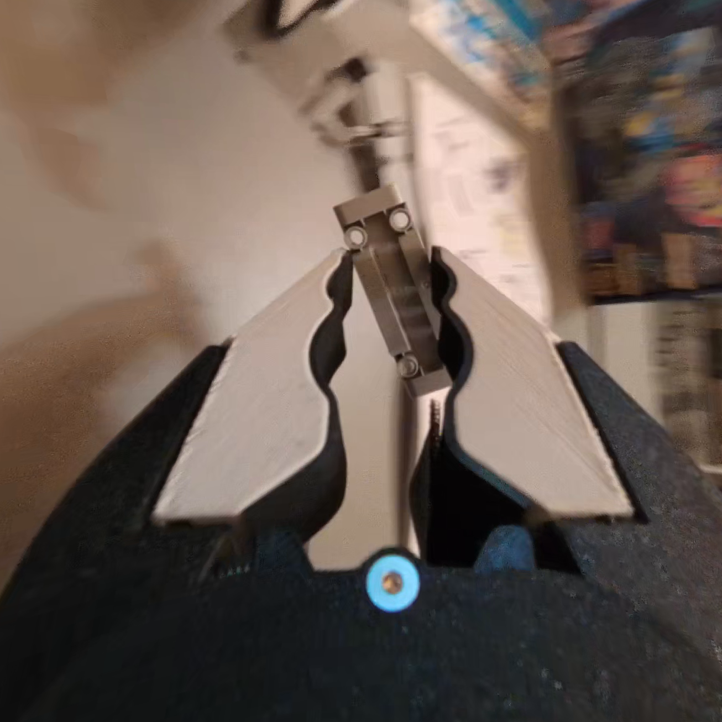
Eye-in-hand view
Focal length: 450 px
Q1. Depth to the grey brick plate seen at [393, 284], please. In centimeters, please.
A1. 15.0 centimeters

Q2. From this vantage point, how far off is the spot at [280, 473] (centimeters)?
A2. 7.2 centimeters

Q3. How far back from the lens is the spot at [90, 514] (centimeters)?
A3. 7.0 centimeters

